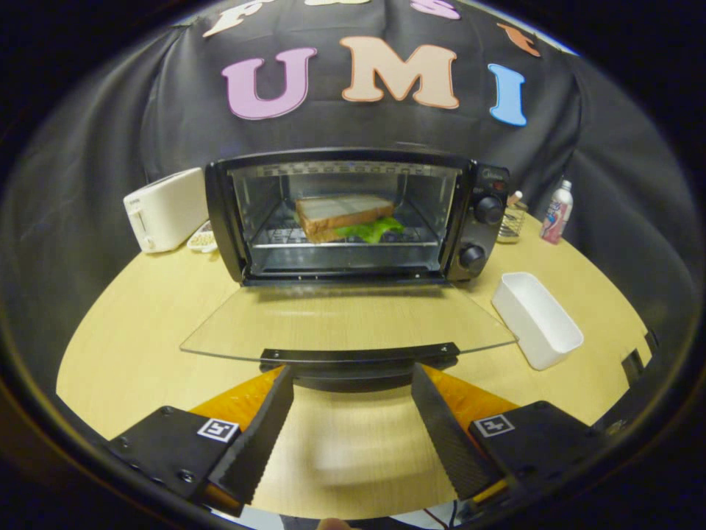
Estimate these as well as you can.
**Which of these is closer to the viewer: the door handle at (354, 361) or the toaster oven at (357, 213)?**
The closer one is the door handle.

**Which of these is closer to the viewer: the white toaster at (165, 209) or the spot at pixel (178, 391)?**
The closer one is the spot at pixel (178, 391).

**Which of these is closer to the viewer: the spot at pixel (224, 335) or the spot at pixel (505, 152)?**
The closer one is the spot at pixel (224, 335).

